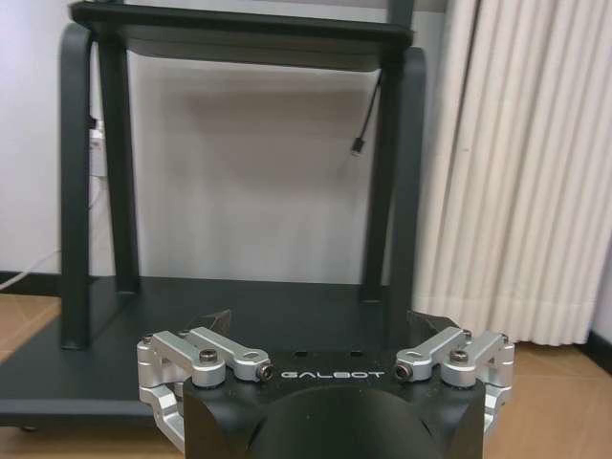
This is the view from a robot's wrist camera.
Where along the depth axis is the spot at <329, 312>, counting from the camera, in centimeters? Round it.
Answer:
75 cm
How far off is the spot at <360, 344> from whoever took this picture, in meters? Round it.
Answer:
0.64 m
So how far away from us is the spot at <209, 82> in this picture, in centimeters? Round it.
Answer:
79 cm
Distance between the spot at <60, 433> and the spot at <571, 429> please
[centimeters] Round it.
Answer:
79 cm
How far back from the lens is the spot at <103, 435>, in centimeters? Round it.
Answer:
53 cm
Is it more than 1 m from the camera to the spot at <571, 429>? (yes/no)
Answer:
no
